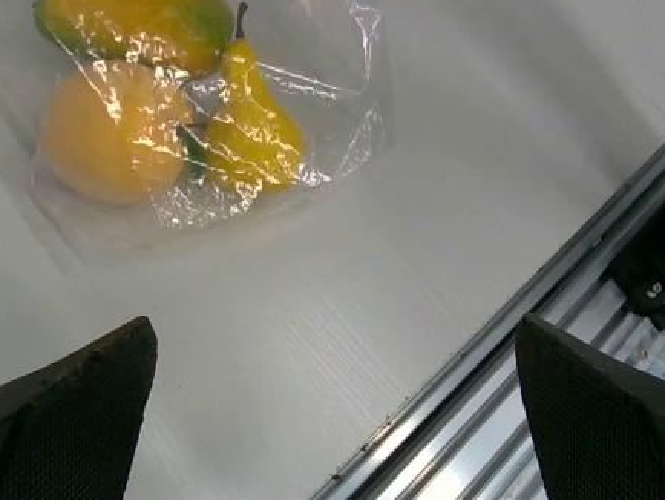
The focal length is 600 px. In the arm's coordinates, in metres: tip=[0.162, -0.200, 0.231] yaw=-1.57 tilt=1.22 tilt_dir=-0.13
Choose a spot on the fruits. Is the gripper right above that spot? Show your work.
Fruits: at (129, 9)
Going straight down, the gripper lands at: (210, 401)
Gap right in the picture ≈ -0.068 m
Gap up in the picture ≈ 0.206 m
Picture right, in the arm's axes = (cos(yaw), sin(yaw)) = (cos(-1.57), sin(-1.57)) = (0.001, -1.000)
Picture up, in the arm's axes = (-sin(yaw), cos(yaw)) = (1.000, 0.001)
Move = gap right * picture right + gap up * picture up = -0.068 * (0.001, -1.000) + 0.206 * (1.000, 0.001) = (0.206, 0.068) m
Target = tip + move = (0.162, -0.200) + (0.206, 0.068) = (0.368, -0.132) m
Length of the move = sqrt(0.206^2 + 0.068^2) = 0.217 m
Lined up (within 0.02 m)? 0.217 >= 0.02, so no
